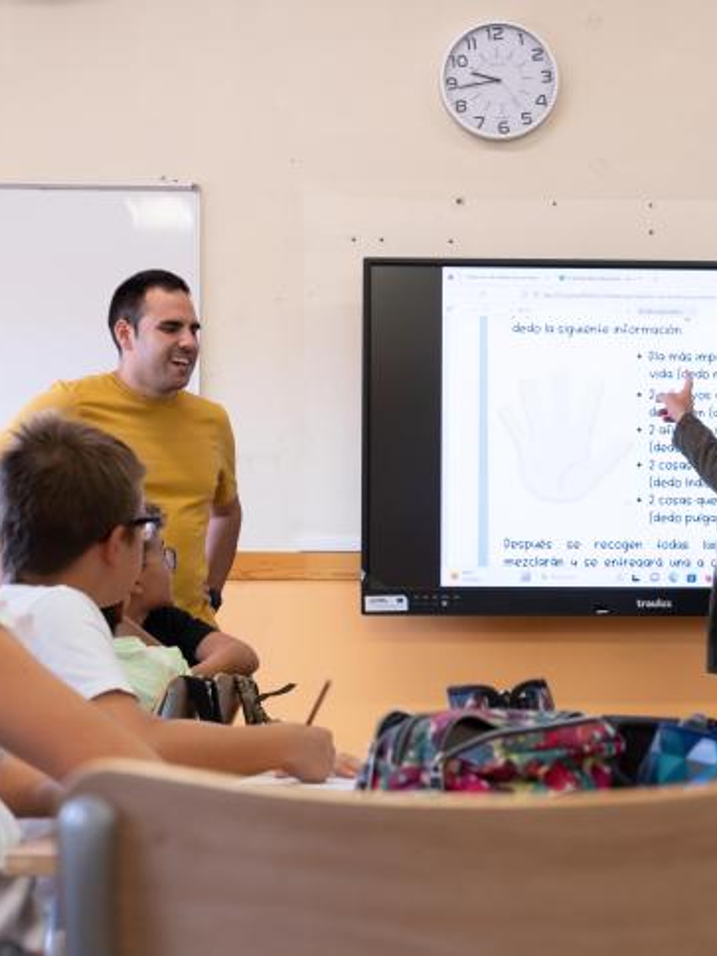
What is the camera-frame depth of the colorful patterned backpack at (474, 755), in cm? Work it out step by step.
Opposite edges: (368, 750), (622, 750)
Physical size across the view: about 25.0 cm
Apparent size = 622 - 368 = 254 px
Focal length: about 1580 px
Distance from the camera = focal length * physical size / apparent size = 1580 * 25.0 / 254 = 155.5 cm
